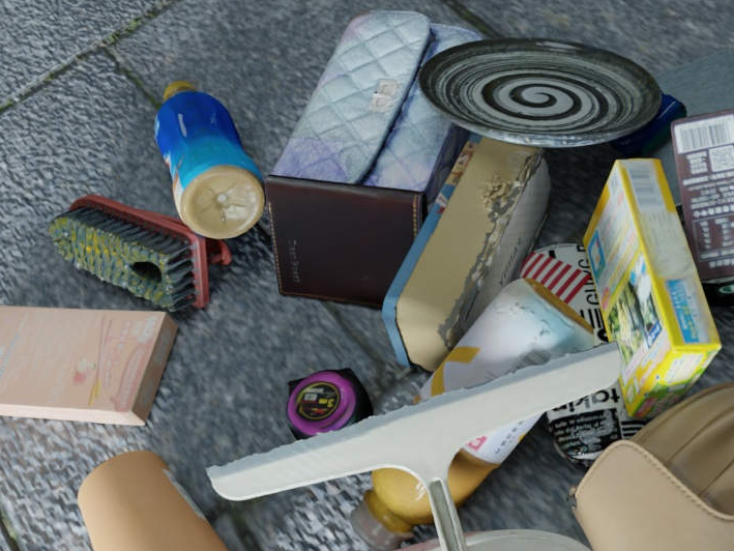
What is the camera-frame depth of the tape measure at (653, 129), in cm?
71.2
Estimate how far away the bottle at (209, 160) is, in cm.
76.5
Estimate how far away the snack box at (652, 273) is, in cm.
58.8
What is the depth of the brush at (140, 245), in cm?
74.7
